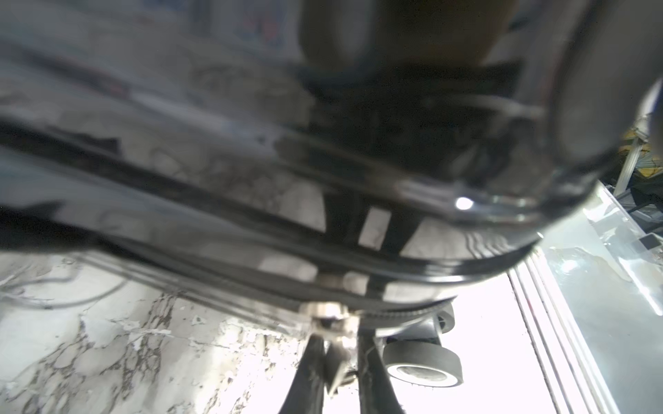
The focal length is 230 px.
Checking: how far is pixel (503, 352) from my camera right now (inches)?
around 9.9 inches
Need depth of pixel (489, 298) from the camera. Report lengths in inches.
around 11.3 inches
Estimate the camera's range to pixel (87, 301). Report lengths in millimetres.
around 153 millimetres
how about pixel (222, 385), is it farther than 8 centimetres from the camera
yep
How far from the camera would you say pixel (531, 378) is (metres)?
around 0.247 metres
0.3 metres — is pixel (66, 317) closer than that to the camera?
yep
